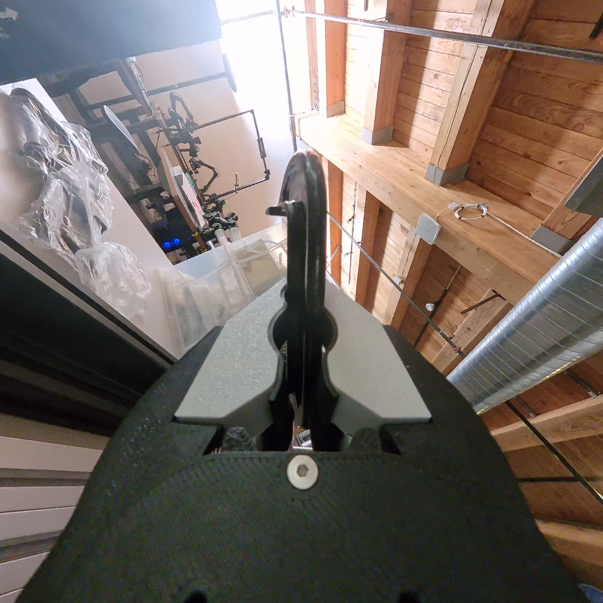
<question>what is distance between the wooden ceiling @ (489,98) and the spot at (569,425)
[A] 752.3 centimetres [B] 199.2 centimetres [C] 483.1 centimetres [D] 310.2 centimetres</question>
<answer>D</answer>
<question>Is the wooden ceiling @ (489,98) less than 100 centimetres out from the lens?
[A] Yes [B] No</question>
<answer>B</answer>
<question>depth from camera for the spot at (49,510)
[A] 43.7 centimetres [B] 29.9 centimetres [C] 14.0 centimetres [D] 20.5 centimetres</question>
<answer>C</answer>
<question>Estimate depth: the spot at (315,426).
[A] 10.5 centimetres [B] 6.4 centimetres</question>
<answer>A</answer>
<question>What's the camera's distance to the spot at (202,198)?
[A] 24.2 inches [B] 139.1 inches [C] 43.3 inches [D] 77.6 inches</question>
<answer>B</answer>
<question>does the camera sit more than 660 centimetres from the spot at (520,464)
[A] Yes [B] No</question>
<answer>B</answer>
